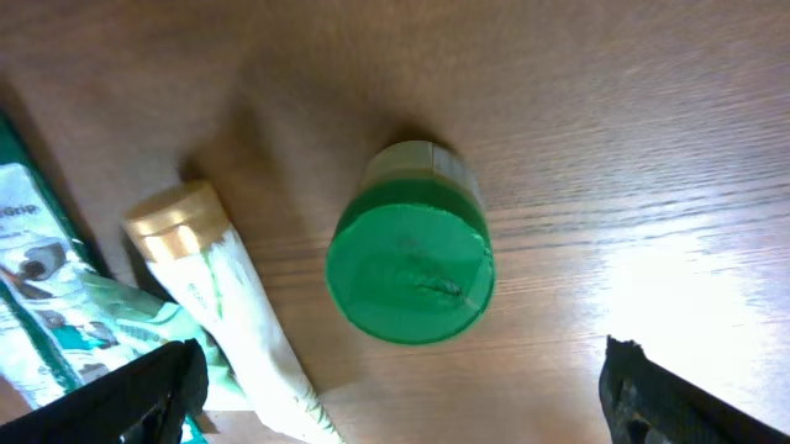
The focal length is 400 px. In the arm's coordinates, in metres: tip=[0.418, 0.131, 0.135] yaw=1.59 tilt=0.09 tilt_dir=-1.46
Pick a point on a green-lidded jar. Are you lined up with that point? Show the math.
Green-lidded jar: pixel (411, 258)
Spot straight below the gripper: (405, 247)
Gap right in the image ~ 0.002 m
Gap up in the image ~ -0.004 m
Image right, in the arm's axes = (cos(yaw), sin(yaw)) = (cos(1.59), sin(1.59)) = (-0.019, 1.000)
Image up, in the arm's axes = (-sin(yaw), cos(yaw)) = (-1.000, -0.019)
Move = gap right * image right + gap up * image up = 0.002 * (-0.019, 1.000) + (-0.004) * (-1.000, -0.019) = (0.004, 0.002) m
Target = tip + move = (0.418, 0.131) + (0.004, 0.002) = (0.422, 0.133) m
Length of the move = sqrt(0.004**2 + 0.002**2) = 0.004 m
Lined up (within 0.02 m)? 0.004 < 0.02, so yes
